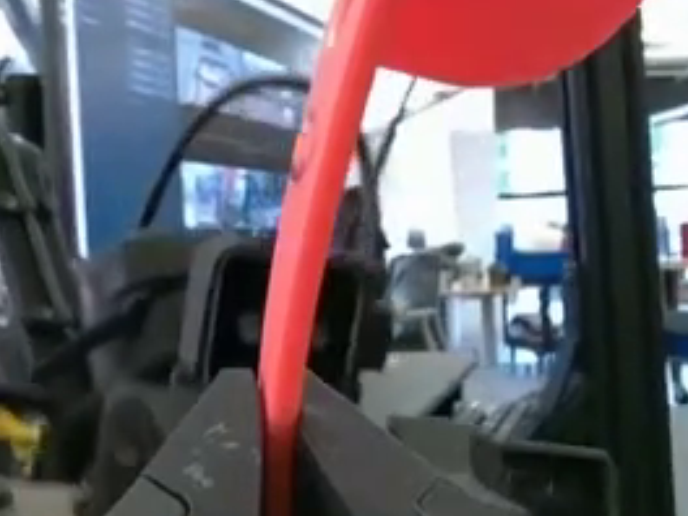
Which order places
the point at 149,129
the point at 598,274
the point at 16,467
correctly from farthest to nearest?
the point at 149,129
the point at 598,274
the point at 16,467

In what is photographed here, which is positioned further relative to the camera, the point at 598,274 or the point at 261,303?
the point at 598,274

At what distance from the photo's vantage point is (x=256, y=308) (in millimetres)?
245

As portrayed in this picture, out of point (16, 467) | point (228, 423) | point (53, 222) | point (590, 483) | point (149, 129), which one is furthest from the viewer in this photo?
point (149, 129)

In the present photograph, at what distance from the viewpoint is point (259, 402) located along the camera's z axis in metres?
0.10

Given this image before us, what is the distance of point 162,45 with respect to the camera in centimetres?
95.9

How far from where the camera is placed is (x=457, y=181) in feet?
16.67

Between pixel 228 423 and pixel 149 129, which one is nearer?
pixel 228 423

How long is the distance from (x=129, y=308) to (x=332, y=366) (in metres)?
0.08

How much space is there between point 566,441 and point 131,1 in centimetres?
67.2

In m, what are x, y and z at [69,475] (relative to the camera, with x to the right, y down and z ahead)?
(-0.069, 0.055, 0.204)

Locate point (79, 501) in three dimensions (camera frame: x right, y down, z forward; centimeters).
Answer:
(-6.4, 6.0, 19.7)

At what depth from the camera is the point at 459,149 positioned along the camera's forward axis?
510.4cm

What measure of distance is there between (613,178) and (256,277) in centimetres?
28.4

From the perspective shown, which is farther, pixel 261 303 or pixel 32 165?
pixel 32 165

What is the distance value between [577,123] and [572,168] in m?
0.02

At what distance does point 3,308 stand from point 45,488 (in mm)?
177

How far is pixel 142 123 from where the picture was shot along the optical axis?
91.5cm

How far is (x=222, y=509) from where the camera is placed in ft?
0.23

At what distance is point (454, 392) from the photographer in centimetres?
108.1

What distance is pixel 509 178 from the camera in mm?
5091

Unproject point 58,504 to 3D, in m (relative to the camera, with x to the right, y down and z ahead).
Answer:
(-0.070, 0.061, 0.197)
